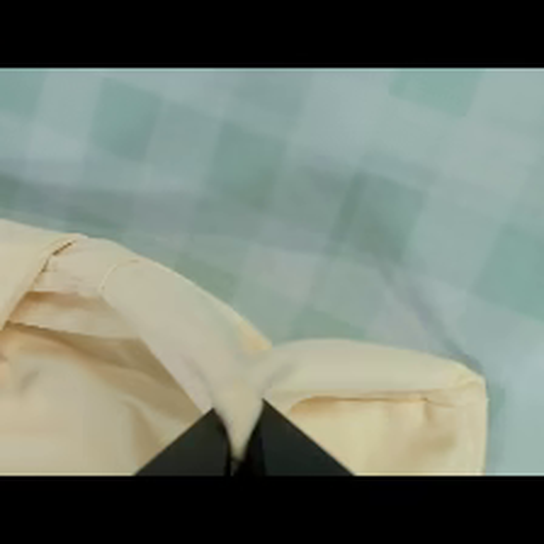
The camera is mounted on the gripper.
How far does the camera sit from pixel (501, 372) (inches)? 11.3
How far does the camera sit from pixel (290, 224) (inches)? 12.1
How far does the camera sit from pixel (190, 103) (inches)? 12.3
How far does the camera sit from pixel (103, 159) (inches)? 13.2
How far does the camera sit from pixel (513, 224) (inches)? 10.7
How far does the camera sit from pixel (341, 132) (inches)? 11.4
